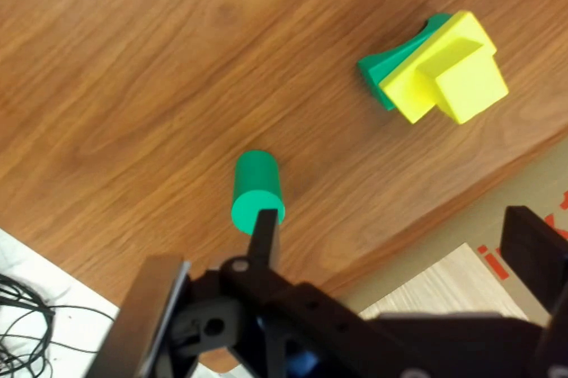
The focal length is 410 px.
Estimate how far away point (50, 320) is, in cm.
116.6
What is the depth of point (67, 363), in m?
1.254
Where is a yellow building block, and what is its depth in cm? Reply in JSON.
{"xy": [472, 88], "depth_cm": 20.5}
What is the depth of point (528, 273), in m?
0.143
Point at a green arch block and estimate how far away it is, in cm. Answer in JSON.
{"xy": [382, 66], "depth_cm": 23.8}
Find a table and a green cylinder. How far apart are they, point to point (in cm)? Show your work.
Table: pixel (132, 102), depth ≈ 25.4 cm
Green cylinder: pixel (256, 176), depth ≈ 24.2 cm
Offset in the image plane ≈ 9.0 cm
Depth offset = 25.4 − 24.2 = 1.2 cm
Straight-line distance = √(offset in the image plane² + depth offset²) = √(9.0² + 1.2²) = 9.1 cm
